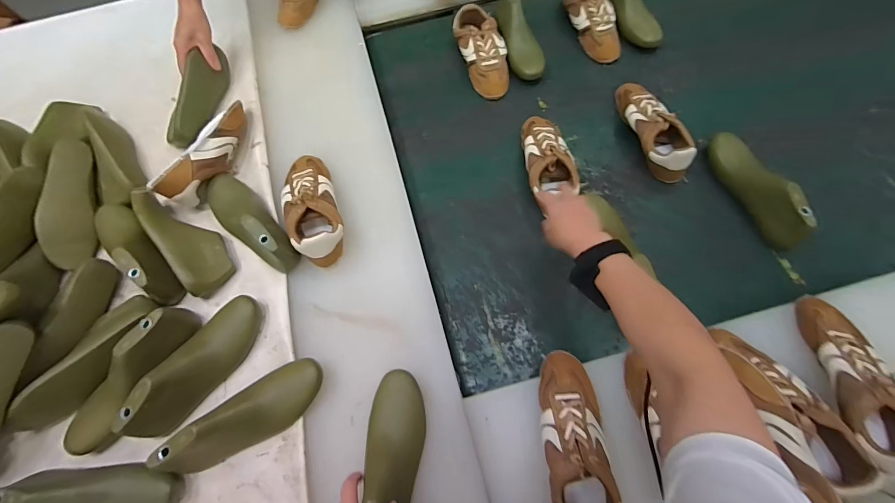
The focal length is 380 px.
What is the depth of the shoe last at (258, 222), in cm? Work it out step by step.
Opposite edges: (207, 183), (299, 260)
True size ~ 20.5 cm
Size in the image = sqrt((299 - 207)**2 + (260 - 183)**2) = 120 px
Distance from the camera = focal length * true size / size in the image = 380 * 20.5 / 120 = 64.9 cm
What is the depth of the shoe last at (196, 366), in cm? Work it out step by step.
Opposite edges: (122, 435), (258, 303)
True size ~ 27.5 cm
Size in the image = sqrt((258 - 122)**2 + (435 - 303)**2) = 190 px
Distance from the camera = focal length * true size / size in the image = 380 * 27.5 / 190 = 55.0 cm
